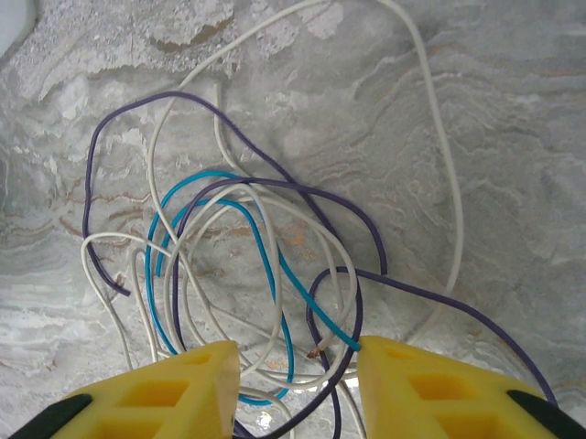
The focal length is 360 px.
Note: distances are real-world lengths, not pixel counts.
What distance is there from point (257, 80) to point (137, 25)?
0.204 ft

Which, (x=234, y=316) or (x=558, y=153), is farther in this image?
(x=234, y=316)

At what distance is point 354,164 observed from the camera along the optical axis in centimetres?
11.0

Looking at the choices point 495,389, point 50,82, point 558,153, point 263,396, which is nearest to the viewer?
point 495,389

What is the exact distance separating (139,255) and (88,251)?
34mm

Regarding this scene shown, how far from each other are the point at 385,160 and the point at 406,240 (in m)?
0.025

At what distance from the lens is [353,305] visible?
0.377 ft

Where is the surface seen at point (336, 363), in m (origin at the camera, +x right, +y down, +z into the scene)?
(0.014, 0.049, 0.121)

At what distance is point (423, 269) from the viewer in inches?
4.11

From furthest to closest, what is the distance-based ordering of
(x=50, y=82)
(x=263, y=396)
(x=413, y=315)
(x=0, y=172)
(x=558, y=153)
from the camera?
1. (x=0, y=172)
2. (x=50, y=82)
3. (x=263, y=396)
4. (x=413, y=315)
5. (x=558, y=153)

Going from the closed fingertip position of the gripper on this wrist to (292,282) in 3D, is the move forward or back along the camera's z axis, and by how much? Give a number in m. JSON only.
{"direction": "forward", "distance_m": 0.027}

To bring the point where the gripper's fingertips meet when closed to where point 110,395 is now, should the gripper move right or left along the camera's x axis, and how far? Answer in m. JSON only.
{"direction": "left", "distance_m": 0.035}

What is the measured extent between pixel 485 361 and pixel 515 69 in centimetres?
7.9

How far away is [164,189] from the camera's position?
14.7cm

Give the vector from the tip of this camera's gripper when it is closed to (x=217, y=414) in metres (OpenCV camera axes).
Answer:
(-0.017, 0.005, -0.020)

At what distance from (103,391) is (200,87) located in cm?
10.5

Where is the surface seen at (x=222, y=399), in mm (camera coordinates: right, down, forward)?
(-16, 39, 77)

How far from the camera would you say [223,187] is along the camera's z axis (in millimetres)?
133

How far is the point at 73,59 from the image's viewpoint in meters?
0.161

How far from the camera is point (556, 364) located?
0.093m

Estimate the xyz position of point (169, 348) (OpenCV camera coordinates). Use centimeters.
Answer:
(-5.4, 5.7, 15.6)

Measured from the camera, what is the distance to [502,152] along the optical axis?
0.092 m

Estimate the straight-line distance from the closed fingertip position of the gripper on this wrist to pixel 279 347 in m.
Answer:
0.040

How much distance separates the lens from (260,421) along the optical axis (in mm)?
140

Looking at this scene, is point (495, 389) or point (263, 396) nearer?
point (495, 389)

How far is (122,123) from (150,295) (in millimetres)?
75
